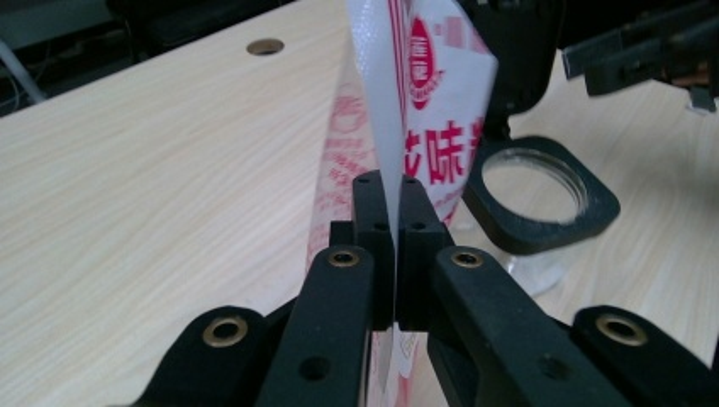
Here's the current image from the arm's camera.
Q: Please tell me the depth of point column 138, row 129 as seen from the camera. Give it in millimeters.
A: 367 mm
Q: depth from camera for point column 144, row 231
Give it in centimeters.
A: 28.5 cm
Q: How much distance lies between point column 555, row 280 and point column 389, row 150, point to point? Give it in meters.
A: 0.225 m
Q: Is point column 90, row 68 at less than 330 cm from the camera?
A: Yes
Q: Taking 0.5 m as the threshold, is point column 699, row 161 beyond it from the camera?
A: No
